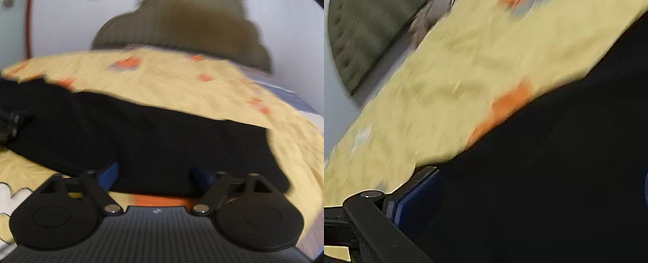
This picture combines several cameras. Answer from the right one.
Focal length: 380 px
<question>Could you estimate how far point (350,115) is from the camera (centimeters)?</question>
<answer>131.7 cm</answer>
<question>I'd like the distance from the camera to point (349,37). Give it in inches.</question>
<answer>47.8 in</answer>
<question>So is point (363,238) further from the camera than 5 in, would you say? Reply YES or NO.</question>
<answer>NO</answer>
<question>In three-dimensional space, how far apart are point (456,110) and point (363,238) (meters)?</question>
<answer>0.288 m</answer>
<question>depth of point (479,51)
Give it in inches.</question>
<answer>16.5 in</answer>
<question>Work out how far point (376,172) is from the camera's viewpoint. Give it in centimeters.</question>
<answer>43.6 cm</answer>
